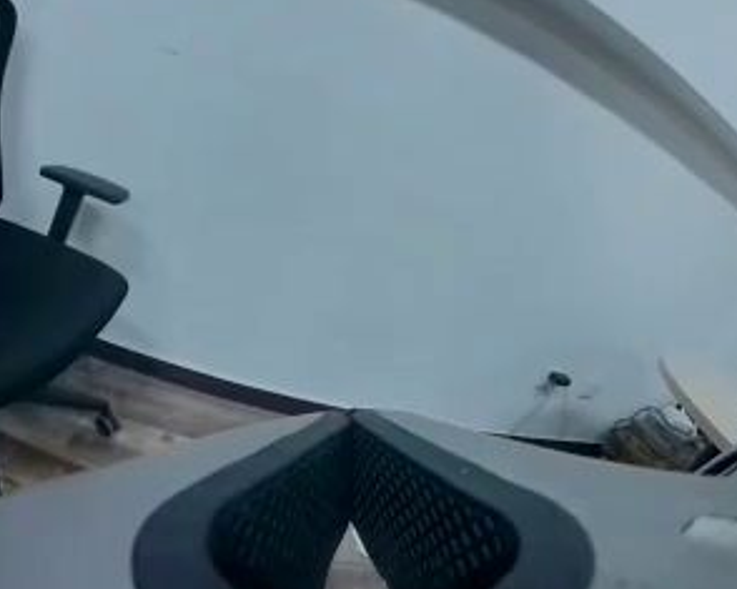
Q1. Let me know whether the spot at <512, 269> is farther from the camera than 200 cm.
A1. No.

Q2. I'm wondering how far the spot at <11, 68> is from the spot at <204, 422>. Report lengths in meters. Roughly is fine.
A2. Approx. 1.19 m.

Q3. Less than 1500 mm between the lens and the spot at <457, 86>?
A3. Yes.

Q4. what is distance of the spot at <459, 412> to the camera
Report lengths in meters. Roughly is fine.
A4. Approx. 1.45 m.

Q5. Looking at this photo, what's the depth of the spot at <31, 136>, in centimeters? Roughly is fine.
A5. Approx. 78 cm.

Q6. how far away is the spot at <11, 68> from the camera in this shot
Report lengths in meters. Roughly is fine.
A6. Approx. 0.67 m.

